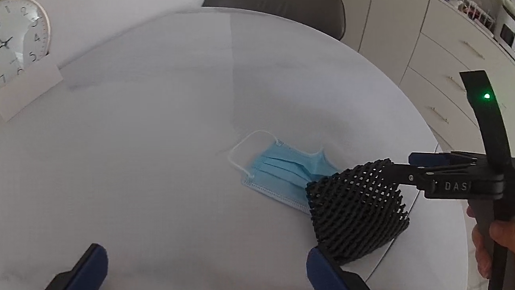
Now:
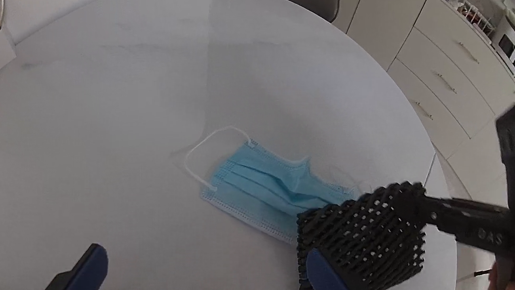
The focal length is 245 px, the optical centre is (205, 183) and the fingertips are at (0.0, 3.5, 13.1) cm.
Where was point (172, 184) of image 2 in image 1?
[219, 174]
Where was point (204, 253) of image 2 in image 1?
[246, 225]
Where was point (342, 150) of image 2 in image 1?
[352, 144]
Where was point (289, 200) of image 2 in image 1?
[309, 179]
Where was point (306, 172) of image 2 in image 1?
[322, 159]
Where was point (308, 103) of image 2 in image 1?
[322, 110]
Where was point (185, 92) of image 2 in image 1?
[221, 106]
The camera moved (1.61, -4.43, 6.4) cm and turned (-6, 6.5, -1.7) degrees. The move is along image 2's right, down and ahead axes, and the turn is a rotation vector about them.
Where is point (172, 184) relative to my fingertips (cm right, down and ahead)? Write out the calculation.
Match in image 1: (219, 174)
Lens distortion: small
Without the rotation = (219, 174) rotated by (6, -6.5, 1.7) degrees = (192, 148)
Shift in y = 148 - 184 = -36 px
Pixels from centre = 148 - 183 = -35 px
Depth = (focal length * move down - pixels from centre * move ahead) / shift = (245 * (-4.43) - (-35) * 6.4) / (-36) = (-1085.35 - (-224)) / (-36) = -861.35 / (-36) = 23.9 cm
Right of the camera = (x - centre x) * depth / focal length = (172 - 205) * 23.9 / 245 = -3.2 cm
Down from the camera = (y - centre y) * depth / focal length = (184 - 183) * 23.9 / 245 = 0.1 cm
Offset = (right, down, depth) - fingertips = (-3.2, 0.1, 23.9) - (0.0, 3.5, 13.1) = (-3.2, -3.4, 10.8) cm
Between the fingers? no
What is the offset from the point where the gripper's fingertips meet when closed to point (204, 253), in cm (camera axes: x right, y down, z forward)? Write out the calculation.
Match in image 1: (246, 225)
Lens distortion: small
Without the rotation = (246, 225) rotated by (6, -6.5, 1.7) degrees = (217, 199)
Shift in y = 199 - 253 = -54 px
Pixels from centre = 199 - 183 = 16 px
Depth = (focal length * move down - pixels from centre * move ahead) / shift = (245 * (-4.43) - 16 * 6.4) / (-54) = (-1085.35 - 102.4) / (-54) = -1187.75 / (-54) = 22.0 cm
Right of the camera ≈ -0.2 cm
Down from the camera ≈ 6.5 cm
Offset = (right, down, depth) - fingertips = (-0.2, 6.5, 22.0) - (0.0, 3.5, 13.1) = (-0.2, 3.0, 8.9) cm
Between the fingers? no
